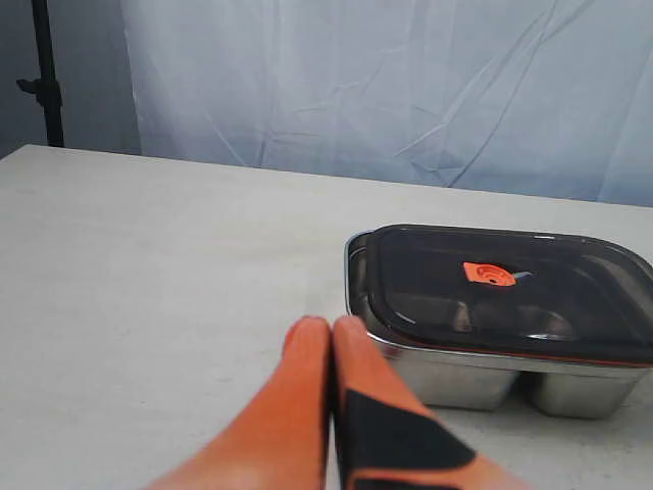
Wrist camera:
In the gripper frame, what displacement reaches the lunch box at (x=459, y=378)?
Right 89 millimeters, down 147 millimeters and forward 182 millimeters
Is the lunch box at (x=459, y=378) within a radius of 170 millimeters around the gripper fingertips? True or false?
False
